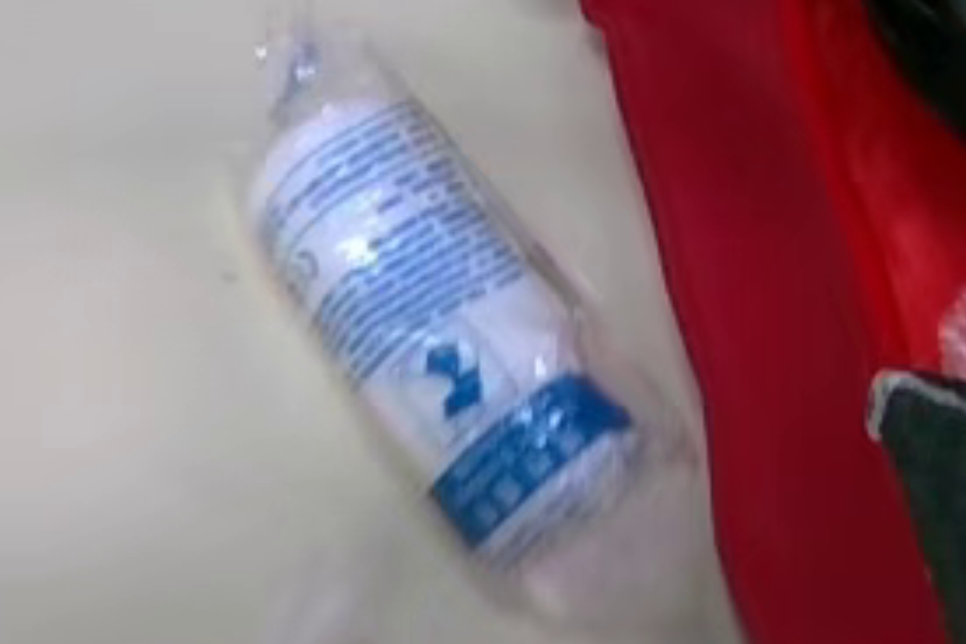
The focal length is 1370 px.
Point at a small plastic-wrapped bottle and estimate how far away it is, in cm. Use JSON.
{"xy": [551, 456], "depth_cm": 17.3}
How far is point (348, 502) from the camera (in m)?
0.189
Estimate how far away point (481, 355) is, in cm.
17.8
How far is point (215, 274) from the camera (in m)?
0.202
